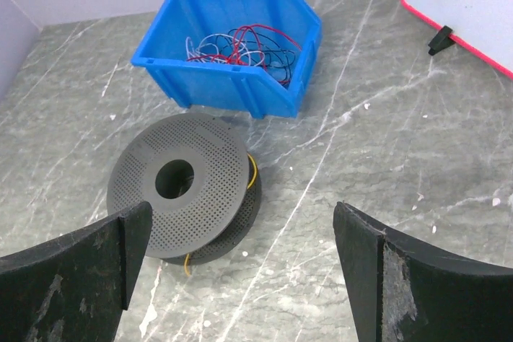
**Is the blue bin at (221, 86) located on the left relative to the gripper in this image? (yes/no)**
Yes.

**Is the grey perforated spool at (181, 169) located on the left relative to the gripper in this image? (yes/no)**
Yes.

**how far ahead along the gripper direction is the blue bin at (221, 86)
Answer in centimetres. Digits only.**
29.2

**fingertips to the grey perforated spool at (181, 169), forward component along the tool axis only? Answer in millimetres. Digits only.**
201

